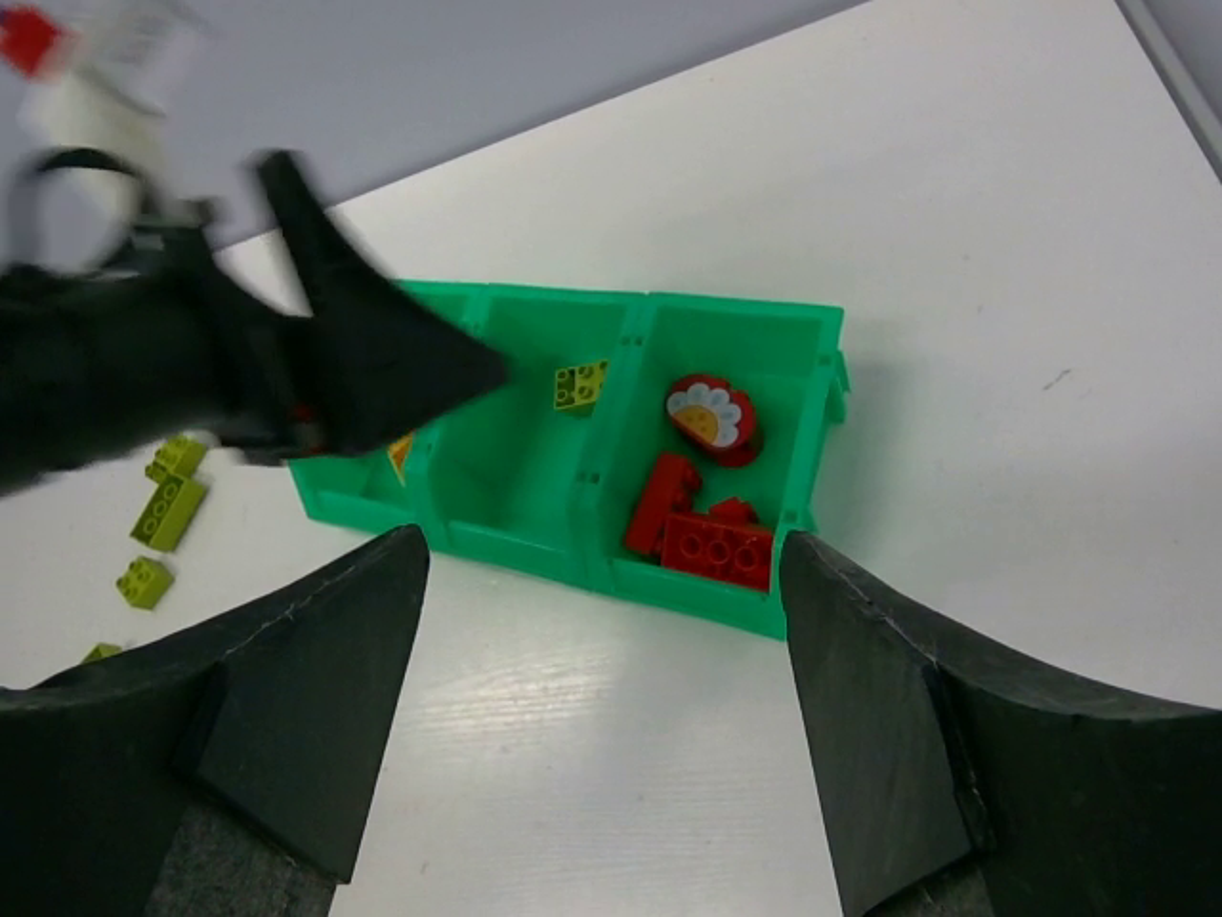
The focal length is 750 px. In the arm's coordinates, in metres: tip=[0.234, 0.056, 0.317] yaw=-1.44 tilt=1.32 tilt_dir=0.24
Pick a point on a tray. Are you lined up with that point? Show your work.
Tray: at (688, 597)
Spot straight below the gripper: (832, 706)
Error right in the picture ≈ -0.068 m
Error up in the picture ≈ 0.056 m
Picture right, in the arm's axes = (cos(yaw), sin(yaw)) = (cos(-1.44), sin(-1.44)) = (0.130, -0.991)
Picture up, in the arm's axes = (-sin(yaw), cos(yaw)) = (0.991, 0.130)
Move = error right × picture right + error up × picture up = -0.068 × (0.130, -0.991) + 0.056 × (0.991, 0.130) = (0.047, 0.075) m
Goal = tip + move = (0.234, 0.056) + (0.047, 0.075) = (0.281, 0.131) m
Distance to move = √(0.047² + 0.075²) = 0.089 m
Lined up (within 0.02 m)? 0.089 ≥ 0.02, so no
